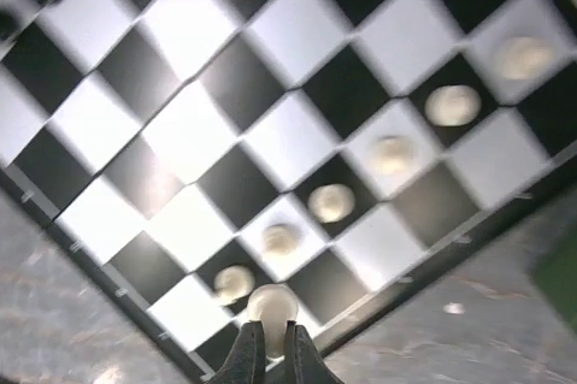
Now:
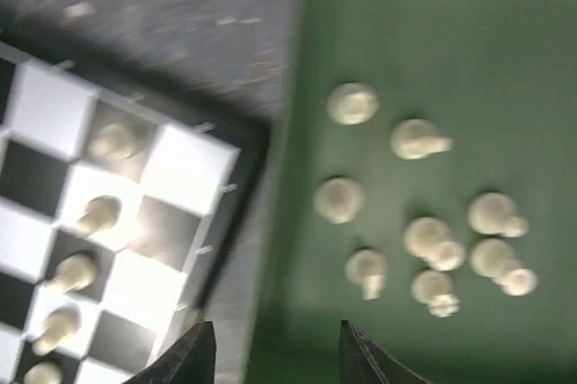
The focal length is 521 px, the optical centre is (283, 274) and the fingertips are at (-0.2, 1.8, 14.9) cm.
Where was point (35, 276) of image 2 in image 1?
[399, 88]
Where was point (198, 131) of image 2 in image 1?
out of view
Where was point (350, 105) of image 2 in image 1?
out of view
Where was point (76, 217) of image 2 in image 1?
[490, 47]
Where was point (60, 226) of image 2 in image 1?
[465, 49]
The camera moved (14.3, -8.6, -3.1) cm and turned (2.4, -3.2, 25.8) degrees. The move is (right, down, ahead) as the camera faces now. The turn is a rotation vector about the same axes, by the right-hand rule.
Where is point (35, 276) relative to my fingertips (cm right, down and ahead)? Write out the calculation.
Same point in image 1: (399, 88)
Lens distortion: small
With the camera's turn undone = (399, 88) rotated by (-2.4, 3.2, -25.8) degrees = (339, 72)
Shift in x = 339 - 35 = 304 px
Pixels from centre = 339 - 283 = 56 px
Depth = (focal length × move right - pixels from centre × move ahead) / shift = (521 × 14.3 - 56 × (-3.1)) / 304 = (7450.3 - (-173.6)) / 304 = 7623.9 / 304 = 25.1 cm
Right of the camera = (x - centre x) × depth / focal length = (35 - 283) × 25.1 / 521 = -11.9 cm
Down from the camera = (y - centre y) × depth / focal length = (276 - 274) × 25.1 / 521 = 0.1 cm
Offset = (right, down, depth) - fingertips = (-11.9, 0.1, 25.1) - (-0.2, 1.8, 14.9) = (-11.7, -1.7, 10.2) cm
Is that point where the fingertips would close? no
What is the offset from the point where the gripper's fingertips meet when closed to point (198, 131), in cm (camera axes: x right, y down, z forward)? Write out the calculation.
Same point in image 1: out of view, so can't triangulate
Estimated depth ≈ 22.4 cm
Right of the camera = (x - centre x) × depth / focal length = (198 - 283) × 22.4 / 521 = -3.7 cm
Down from the camera = (y - centre y) × depth / focal length = (131 - 274) × 22.4 / 521 = -6.1 cm
Offset = (right, down, depth) - fingertips = (-3.7, -6.1, 22.4) - (-0.2, 1.8, 14.9) = (-3.5, -7.9, 7.5) cm
Is that point where the fingertips would close? no
